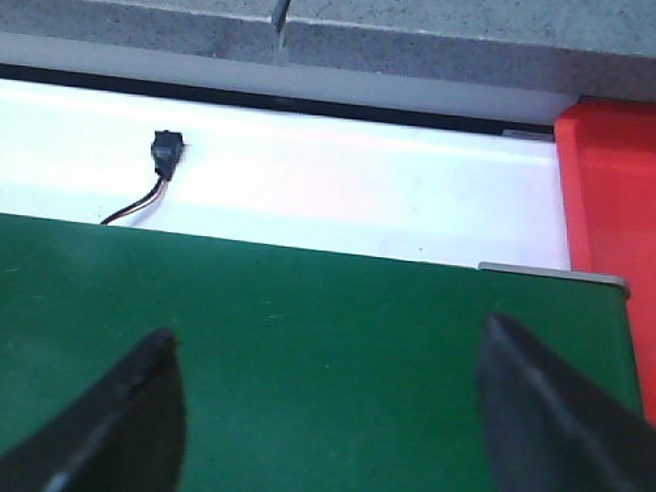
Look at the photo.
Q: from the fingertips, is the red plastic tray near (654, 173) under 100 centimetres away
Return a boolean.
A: true
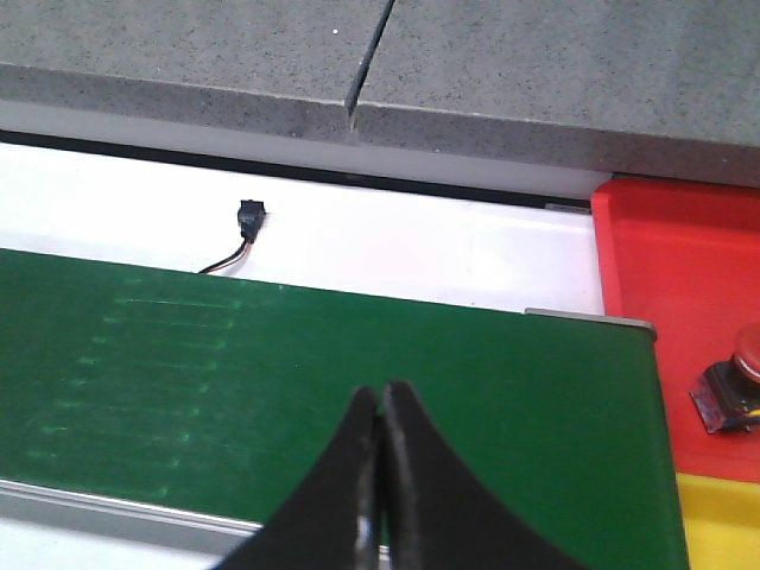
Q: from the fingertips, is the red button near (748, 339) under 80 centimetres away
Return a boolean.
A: true
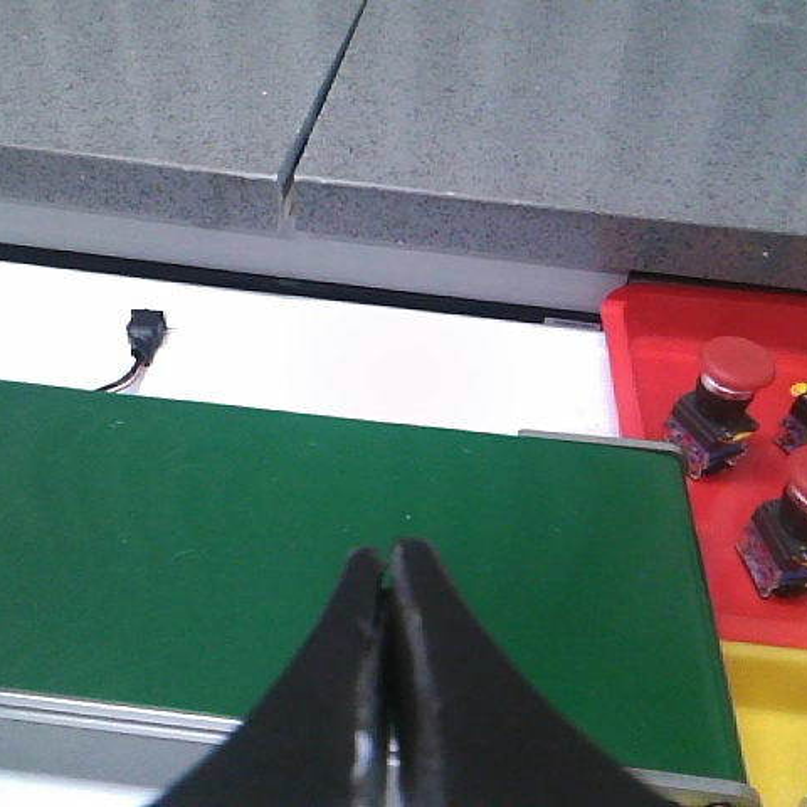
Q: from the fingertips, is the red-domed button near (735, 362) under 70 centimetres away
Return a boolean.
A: true
